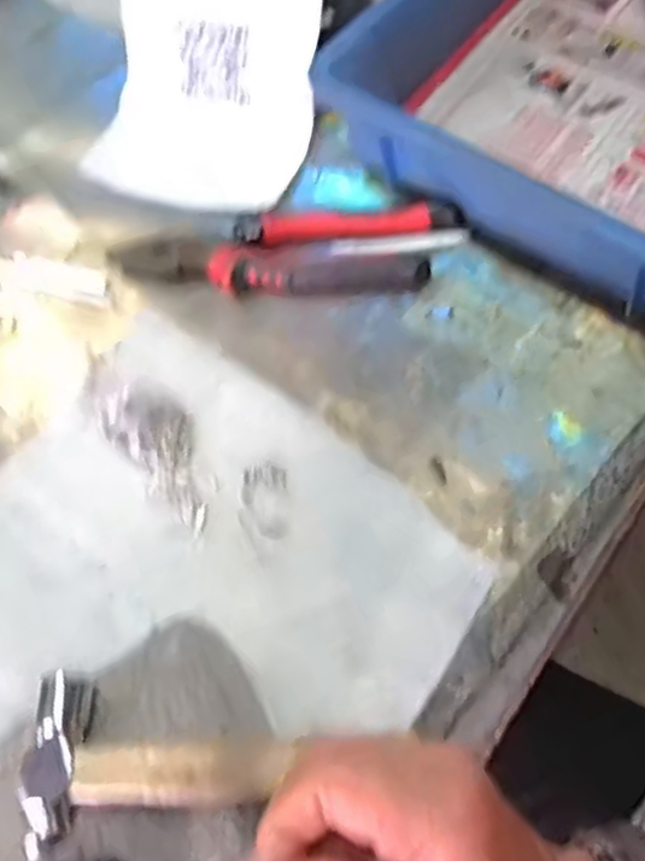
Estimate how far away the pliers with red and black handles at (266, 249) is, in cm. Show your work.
Edges: (110, 260), (466, 231)
Real size ≈ 22.3 cm
Apparent size = √((466 − 110)² + (260 − 231)²) = 357 px
Focal length ≈ 810 px
Depth = focal length × real size ÷ apparent size = 810 × 22.3 ÷ 357 = 50.6 cm
